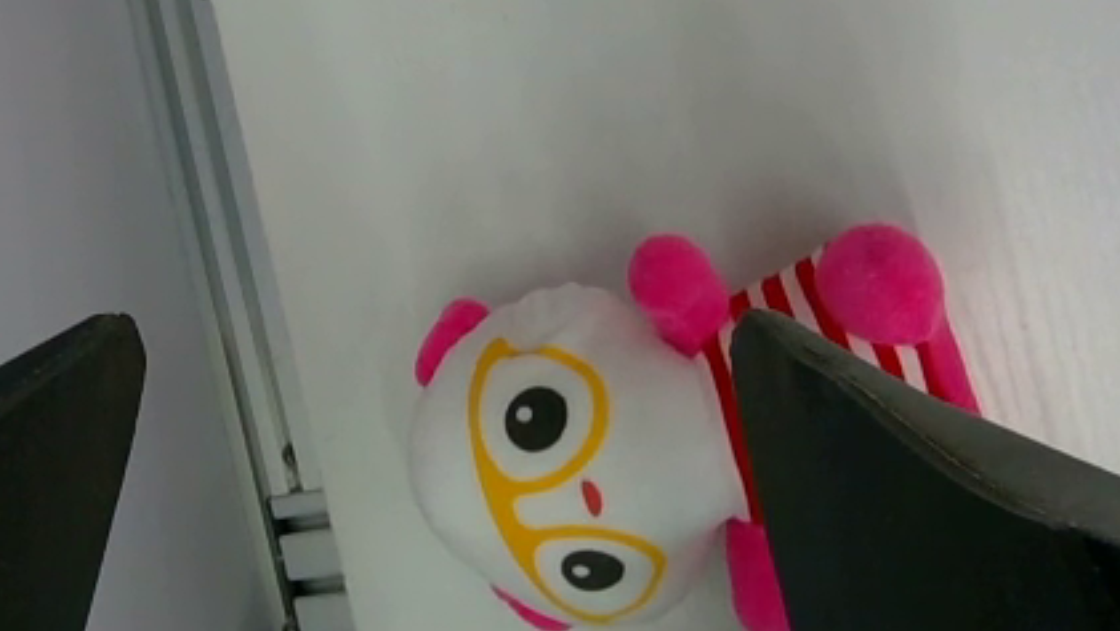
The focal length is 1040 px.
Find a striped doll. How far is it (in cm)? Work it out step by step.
Pixel: (575, 451)
Edge pixels: (681, 239), (699, 571)
Size in pixels = sqrt((699 - 681)**2 + (571 - 239)**2) = 332 px
True size ~ 11.2 cm
Depth = focal length * true size / size in pixels = 1040 * 11.2 / 332 = 35.1 cm
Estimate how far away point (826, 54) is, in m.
0.37
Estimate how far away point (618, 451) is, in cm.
32.0
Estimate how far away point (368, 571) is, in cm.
45.2
